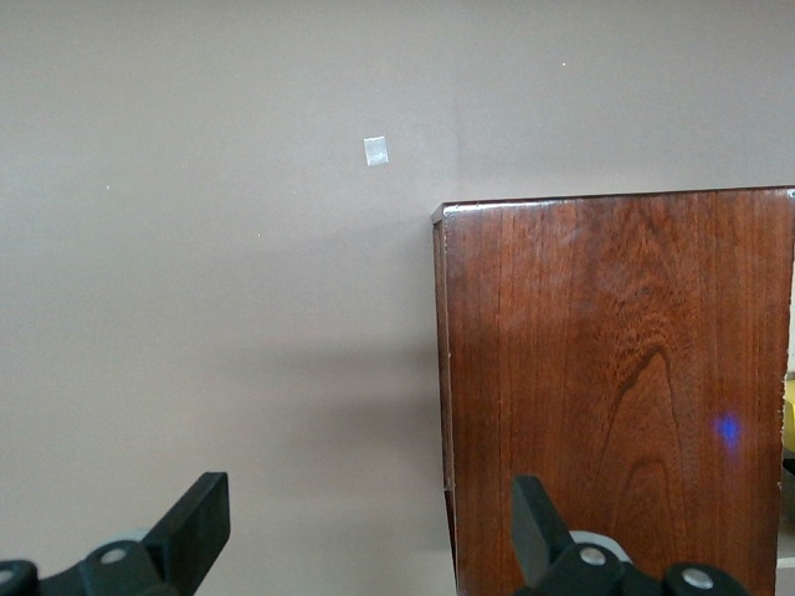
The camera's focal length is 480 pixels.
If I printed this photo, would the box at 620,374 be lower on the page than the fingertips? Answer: No.
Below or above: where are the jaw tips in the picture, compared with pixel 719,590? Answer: In the picture, the jaw tips are above pixel 719,590.
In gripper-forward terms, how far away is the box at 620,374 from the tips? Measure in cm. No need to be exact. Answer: 20 cm ahead.
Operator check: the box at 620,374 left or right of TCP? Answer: Going by the photo, right.
